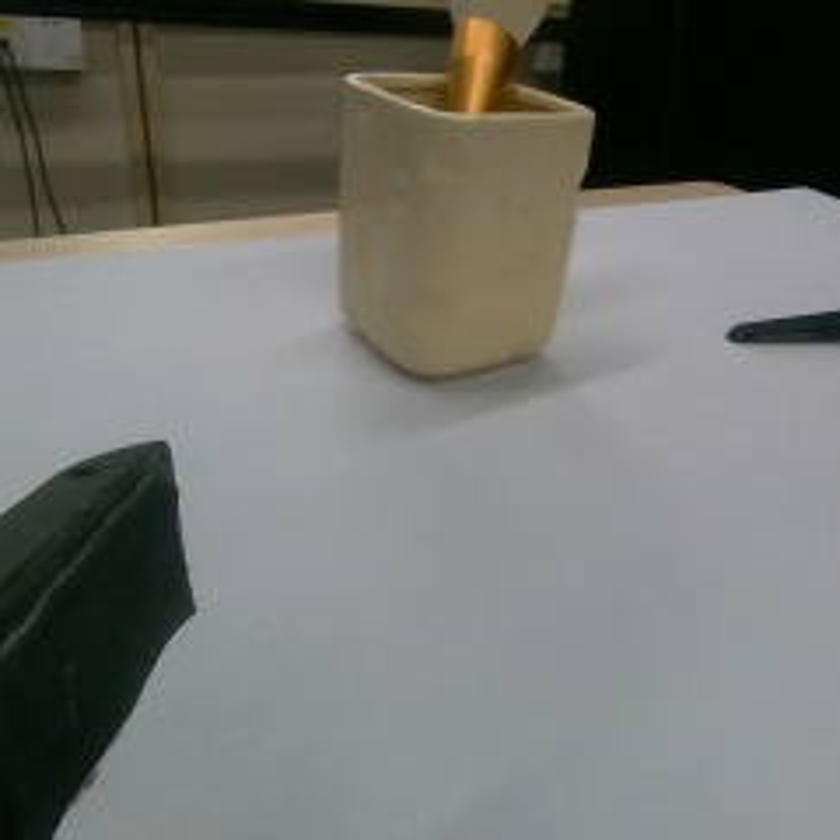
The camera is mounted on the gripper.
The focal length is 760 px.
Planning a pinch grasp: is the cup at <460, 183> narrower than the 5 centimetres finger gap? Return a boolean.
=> false
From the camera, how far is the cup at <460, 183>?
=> 27.2 centimetres
